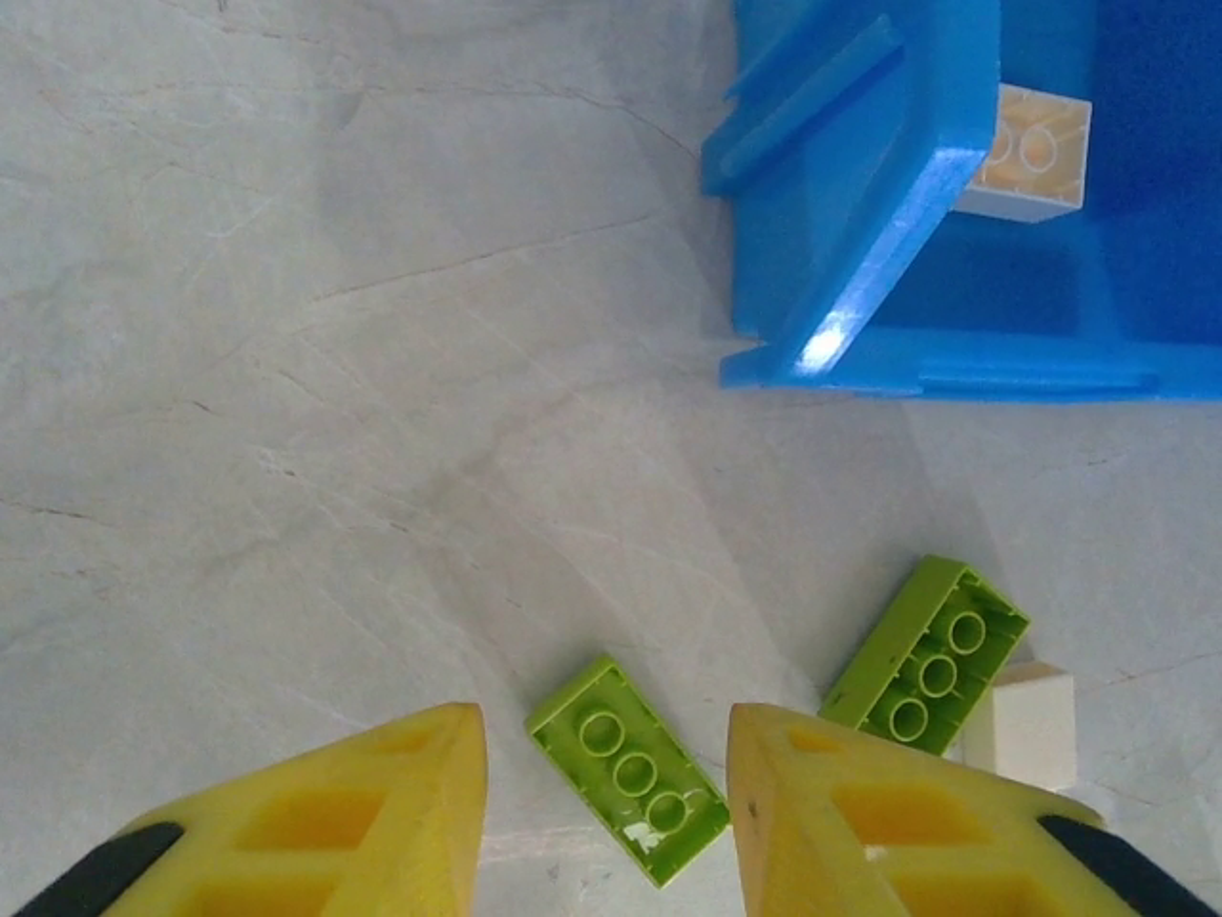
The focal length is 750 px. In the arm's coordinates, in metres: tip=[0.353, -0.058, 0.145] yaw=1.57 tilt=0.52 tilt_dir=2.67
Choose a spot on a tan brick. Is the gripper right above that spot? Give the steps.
Tan brick: pixel (1024, 726)
Where the gripper would land: (492, 588)
Offset right in the image ≈ 0.168 m
Offset up in the image ≈ -0.051 m
Image right, in the arm's axes = (cos(yaw), sin(yaw)) = (cos(1.57), sin(1.57)) = (0.001, 1.000)
Image up, in the arm's axes = (-sin(yaw), cos(yaw)) = (-1.000, 0.001)
Move = offset right * image right + offset up * image up = 0.168 * (0.001, 1.000) + (-0.051) * (-1.000, 0.001) = (0.051, 0.168) m
Target = tip + move = (0.353, -0.058) + (0.051, 0.168) = (0.404, 0.110) m
Distance to move = sqrt(0.051^2 + 0.168^2) = 0.176 m
Lined up (within 0.02 m)? 0.176 >= 0.02, so no
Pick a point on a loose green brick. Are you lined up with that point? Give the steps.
Loose green brick: pixel (627, 768)
Where the gripper would land: (492, 588)
Offset right in the image ≈ 0.037 m
Offset up in the image ≈ -0.053 m
Image right, in the arm's axes = (cos(yaw), sin(yaw)) = (cos(1.57), sin(1.57)) = (0.001, 1.000)
Image up, in the arm's axes = (-sin(yaw), cos(yaw)) = (-1.000, 0.001)
Move = offset right * image right + offset up * image up = 0.037 * (0.001, 1.000) + (-0.053) * (-1.000, 0.001) = (0.053, 0.037) m
Target = tip + move = (0.353, -0.058) + (0.053, 0.037) = (0.406, -0.021) m
Distance to move = sqrt(0.053^2 + 0.037^2) = 0.065 m
Lined up (within 0.02 m)? 0.065 >= 0.02, so no
